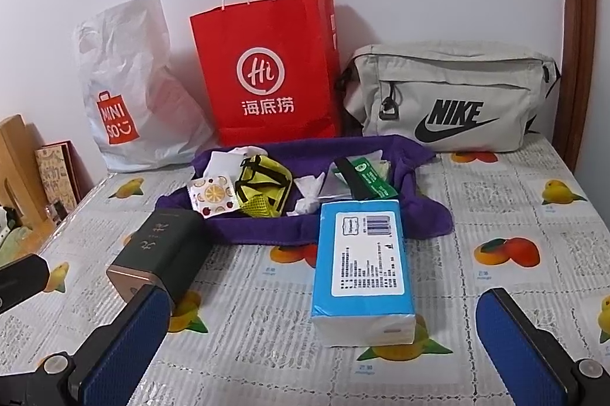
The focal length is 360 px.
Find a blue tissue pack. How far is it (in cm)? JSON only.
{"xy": [363, 300], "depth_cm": 29.6}
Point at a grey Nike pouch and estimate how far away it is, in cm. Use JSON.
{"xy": [451, 97], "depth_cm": 54.5}
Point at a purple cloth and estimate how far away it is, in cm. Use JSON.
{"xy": [425, 219], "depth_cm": 42.5}
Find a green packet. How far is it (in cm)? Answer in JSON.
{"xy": [382, 189], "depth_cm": 45.3}
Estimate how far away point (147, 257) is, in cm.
35.9
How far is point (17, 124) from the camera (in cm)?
77.3
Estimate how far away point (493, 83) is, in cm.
53.5
